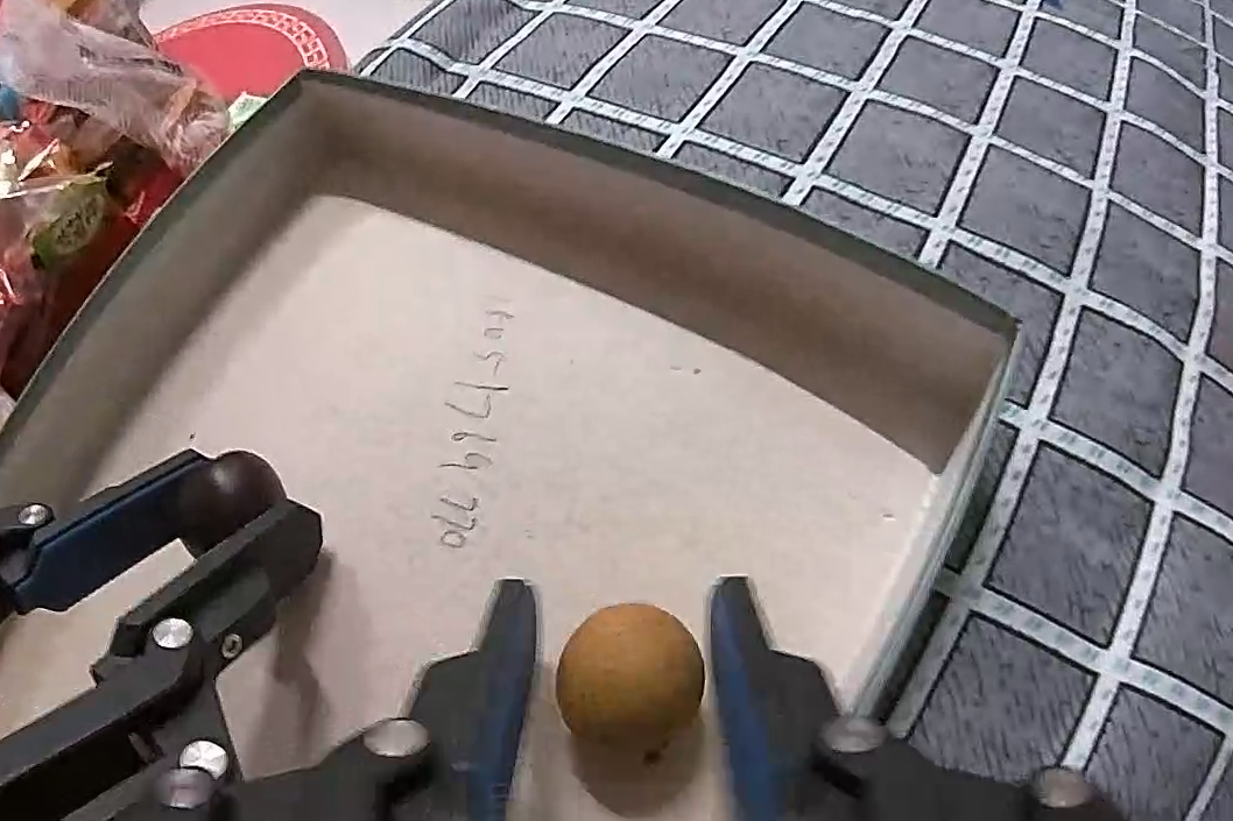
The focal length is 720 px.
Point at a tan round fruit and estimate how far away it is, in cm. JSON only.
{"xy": [633, 671], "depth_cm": 10.0}
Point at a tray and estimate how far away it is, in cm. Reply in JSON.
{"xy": [666, 381], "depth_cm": 15.7}
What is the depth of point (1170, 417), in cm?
13.6
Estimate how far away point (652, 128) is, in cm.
19.6
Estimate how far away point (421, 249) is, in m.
0.185
